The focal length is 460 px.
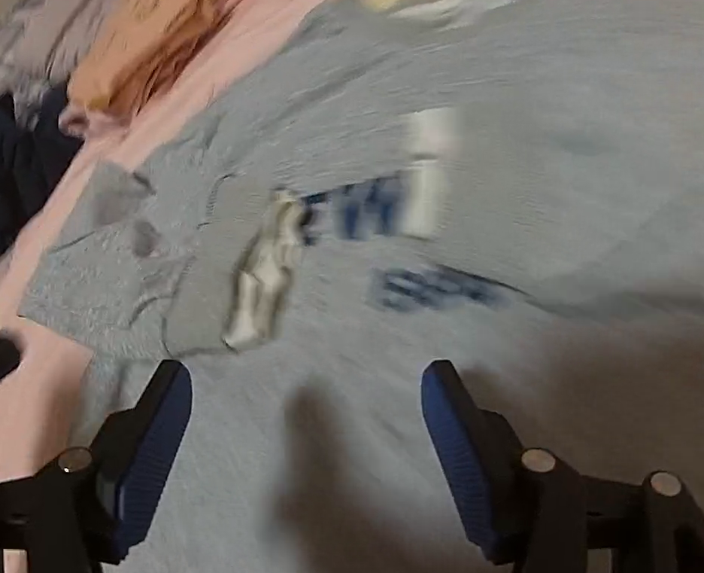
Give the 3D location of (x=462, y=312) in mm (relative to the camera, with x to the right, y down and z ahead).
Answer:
(37, 9, 153)

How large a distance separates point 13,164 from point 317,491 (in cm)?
53.1

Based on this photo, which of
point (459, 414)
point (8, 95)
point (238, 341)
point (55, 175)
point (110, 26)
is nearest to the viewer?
point (459, 414)

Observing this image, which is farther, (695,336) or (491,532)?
(695,336)

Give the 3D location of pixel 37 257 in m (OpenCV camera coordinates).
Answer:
(-0.335, -0.026, 0.411)

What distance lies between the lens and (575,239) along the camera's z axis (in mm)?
138

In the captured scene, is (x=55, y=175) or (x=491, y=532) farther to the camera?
(x=55, y=175)

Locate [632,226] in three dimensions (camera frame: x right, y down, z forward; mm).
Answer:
(90, -17, 128)

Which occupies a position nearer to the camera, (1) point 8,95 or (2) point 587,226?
(2) point 587,226

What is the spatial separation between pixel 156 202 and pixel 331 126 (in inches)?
5.64

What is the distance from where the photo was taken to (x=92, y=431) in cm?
23.3

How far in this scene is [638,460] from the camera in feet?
0.337

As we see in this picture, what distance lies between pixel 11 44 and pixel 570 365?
108.3 centimetres

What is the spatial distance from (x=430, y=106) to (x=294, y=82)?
0.107m

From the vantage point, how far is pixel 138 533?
2.78 inches

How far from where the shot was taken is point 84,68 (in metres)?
0.422

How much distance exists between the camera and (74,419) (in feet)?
0.827

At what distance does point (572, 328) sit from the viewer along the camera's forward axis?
130 millimetres

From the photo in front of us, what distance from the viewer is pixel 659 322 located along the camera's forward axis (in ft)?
0.379

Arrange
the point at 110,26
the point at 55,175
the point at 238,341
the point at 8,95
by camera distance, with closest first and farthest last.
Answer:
the point at 238,341 → the point at 110,26 → the point at 55,175 → the point at 8,95

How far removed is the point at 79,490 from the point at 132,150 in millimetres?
377

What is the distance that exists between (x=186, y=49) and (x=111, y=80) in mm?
91

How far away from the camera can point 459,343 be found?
148 mm
